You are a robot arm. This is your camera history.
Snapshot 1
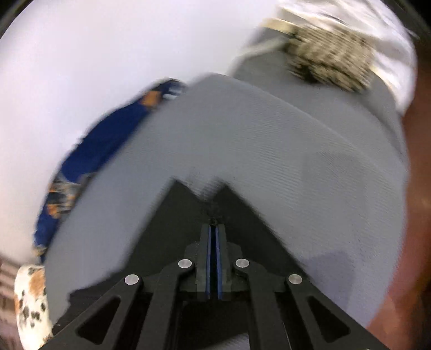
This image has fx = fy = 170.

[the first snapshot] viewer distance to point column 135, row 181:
330 mm
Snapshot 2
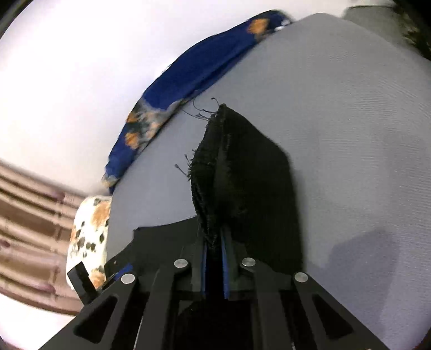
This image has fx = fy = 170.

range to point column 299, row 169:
191 mm
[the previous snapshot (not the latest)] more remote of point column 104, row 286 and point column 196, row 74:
Point column 196, row 74
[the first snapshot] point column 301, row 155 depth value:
205 mm
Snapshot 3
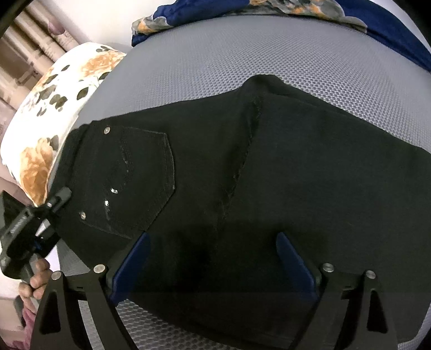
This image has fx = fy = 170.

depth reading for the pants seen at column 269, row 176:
130 mm
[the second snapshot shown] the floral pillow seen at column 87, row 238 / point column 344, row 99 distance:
1142 mm
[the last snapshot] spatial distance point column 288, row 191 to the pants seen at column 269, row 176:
18 mm
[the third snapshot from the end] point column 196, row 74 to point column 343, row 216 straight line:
562 mm
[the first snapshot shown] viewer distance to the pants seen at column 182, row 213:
241 mm
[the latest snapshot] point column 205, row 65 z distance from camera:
230 mm
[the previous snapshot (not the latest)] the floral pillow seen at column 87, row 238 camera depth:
725 mm
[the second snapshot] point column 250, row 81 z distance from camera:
309 mm
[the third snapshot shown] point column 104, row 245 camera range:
148 mm
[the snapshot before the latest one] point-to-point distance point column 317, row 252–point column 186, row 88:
472 mm
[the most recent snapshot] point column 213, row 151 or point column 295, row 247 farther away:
Point column 213, row 151
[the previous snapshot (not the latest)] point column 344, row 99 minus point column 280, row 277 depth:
100 mm
